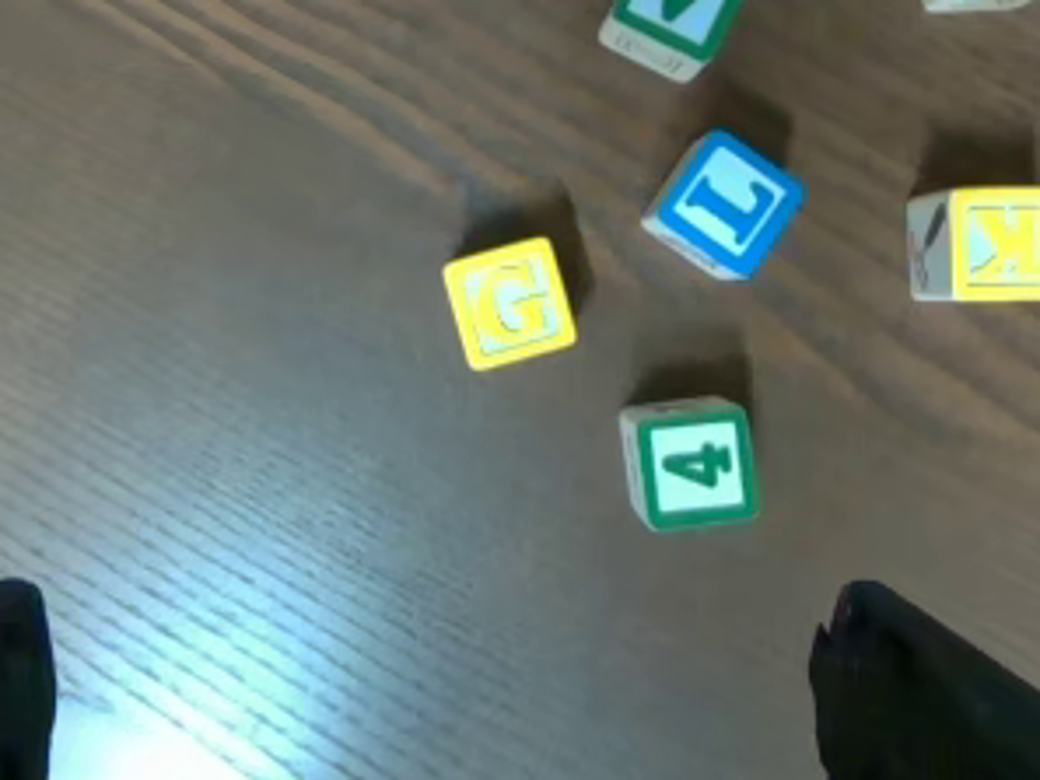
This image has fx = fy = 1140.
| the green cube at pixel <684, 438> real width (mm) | 33 |
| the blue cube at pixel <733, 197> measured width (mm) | 33 |
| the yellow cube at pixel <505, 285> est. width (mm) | 31 |
